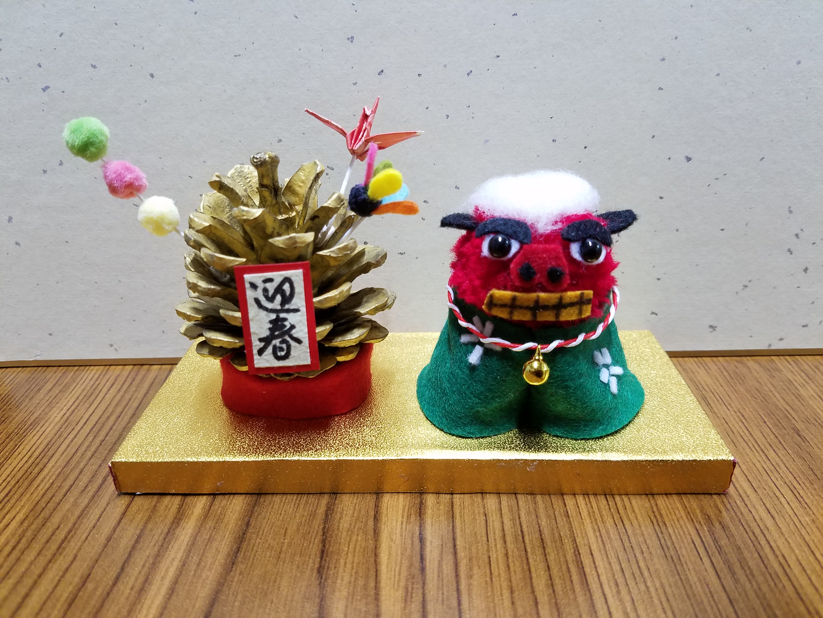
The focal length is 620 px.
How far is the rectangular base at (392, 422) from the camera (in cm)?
19.0
